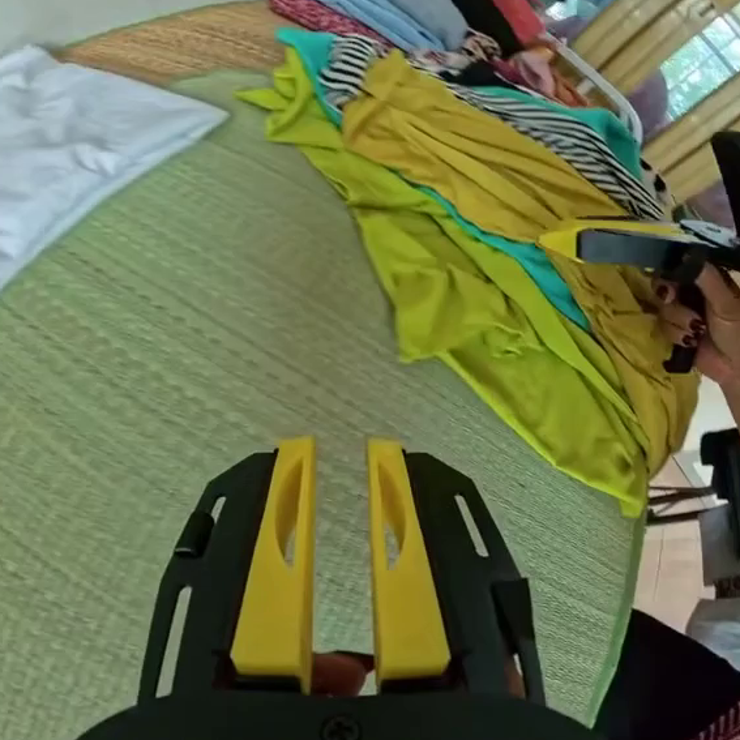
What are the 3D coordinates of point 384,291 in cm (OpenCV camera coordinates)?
(1.2, -6.4, 29.9)

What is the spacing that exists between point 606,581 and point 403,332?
30.0 centimetres

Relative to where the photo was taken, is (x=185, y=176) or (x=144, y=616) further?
(x=185, y=176)

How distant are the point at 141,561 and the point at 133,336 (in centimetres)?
13.9

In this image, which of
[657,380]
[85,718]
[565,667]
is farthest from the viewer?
[657,380]

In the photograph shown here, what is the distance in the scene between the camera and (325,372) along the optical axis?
0.815 ft

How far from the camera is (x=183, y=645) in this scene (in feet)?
0.165

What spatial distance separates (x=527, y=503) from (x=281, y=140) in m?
0.404

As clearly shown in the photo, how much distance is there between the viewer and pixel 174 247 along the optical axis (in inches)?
9.60

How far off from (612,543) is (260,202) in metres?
0.451

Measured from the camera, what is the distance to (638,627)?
274 millimetres

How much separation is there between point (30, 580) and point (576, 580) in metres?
0.406

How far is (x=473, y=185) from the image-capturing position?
33.6cm

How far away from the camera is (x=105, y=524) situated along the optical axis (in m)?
0.155

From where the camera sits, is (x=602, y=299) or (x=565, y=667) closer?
(x=565, y=667)

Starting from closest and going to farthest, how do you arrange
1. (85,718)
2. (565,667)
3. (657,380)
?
(85,718) → (565,667) → (657,380)

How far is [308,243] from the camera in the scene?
0.954 ft

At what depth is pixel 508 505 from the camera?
263 millimetres

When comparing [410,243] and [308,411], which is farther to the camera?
[410,243]

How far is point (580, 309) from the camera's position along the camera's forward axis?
1.175ft

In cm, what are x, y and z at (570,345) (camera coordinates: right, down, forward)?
(19.7, -3.2, 33.8)

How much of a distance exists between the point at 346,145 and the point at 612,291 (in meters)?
0.308

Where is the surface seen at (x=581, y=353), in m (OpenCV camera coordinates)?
(0.217, -0.026, 0.349)
